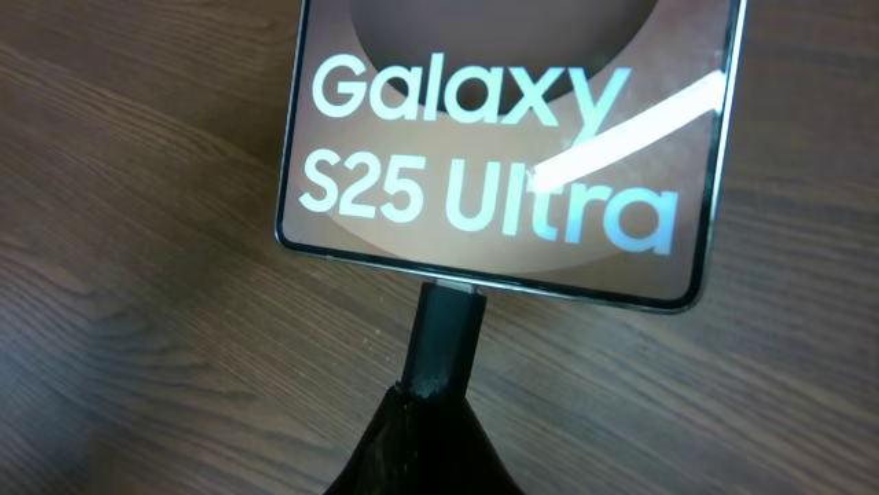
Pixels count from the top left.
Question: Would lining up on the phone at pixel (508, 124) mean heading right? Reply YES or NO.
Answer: YES

